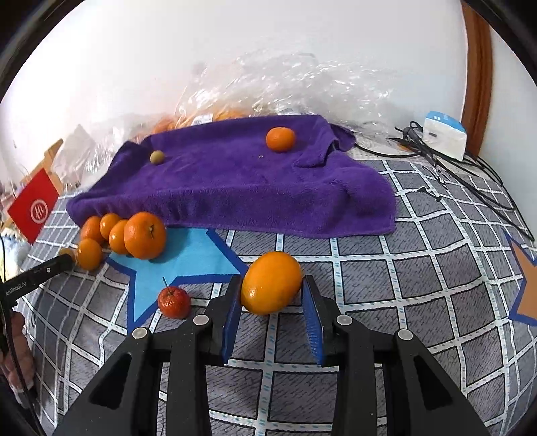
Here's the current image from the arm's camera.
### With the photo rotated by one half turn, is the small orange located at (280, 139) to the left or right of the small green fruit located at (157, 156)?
left

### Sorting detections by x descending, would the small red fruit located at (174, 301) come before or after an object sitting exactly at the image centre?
after

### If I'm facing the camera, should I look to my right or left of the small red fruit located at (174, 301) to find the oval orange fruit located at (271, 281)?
left

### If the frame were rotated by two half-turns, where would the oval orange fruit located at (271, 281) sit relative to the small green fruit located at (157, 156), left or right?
right

